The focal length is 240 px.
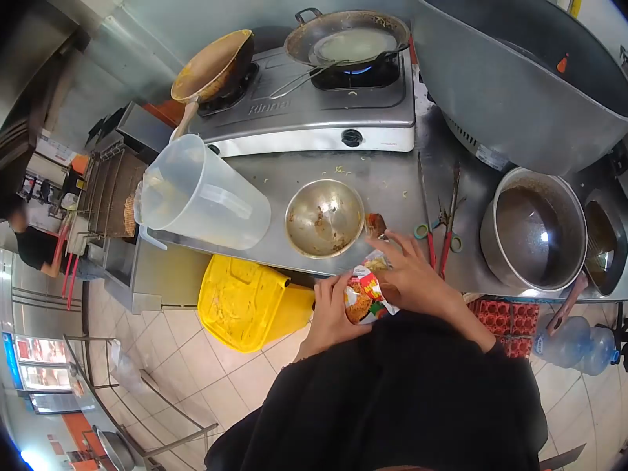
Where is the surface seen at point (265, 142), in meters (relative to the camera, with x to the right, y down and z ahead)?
(-0.126, -0.236, 0.575)

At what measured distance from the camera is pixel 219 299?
97.6cm

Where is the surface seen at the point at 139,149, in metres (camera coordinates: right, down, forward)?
(-0.662, -0.324, 0.695)

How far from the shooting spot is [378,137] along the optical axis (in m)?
0.48

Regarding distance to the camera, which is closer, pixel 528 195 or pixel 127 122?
pixel 528 195

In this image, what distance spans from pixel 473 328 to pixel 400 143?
15.41 inches

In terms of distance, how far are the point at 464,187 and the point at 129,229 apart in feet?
3.61

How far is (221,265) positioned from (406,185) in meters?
0.80

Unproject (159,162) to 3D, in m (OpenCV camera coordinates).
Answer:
(-0.335, -0.157, 0.427)

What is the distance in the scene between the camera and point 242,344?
85.6 cm

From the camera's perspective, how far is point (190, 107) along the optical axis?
0.50 m

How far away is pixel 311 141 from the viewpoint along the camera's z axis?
0.54 m

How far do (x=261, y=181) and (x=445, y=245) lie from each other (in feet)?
1.59

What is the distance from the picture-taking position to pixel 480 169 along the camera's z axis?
0.43 m

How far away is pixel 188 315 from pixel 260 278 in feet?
3.69

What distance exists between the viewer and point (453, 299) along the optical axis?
27.1 centimetres

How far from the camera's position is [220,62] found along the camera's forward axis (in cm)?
59.5

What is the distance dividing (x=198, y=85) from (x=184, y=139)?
1.213 feet

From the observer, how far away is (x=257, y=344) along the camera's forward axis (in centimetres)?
84.3
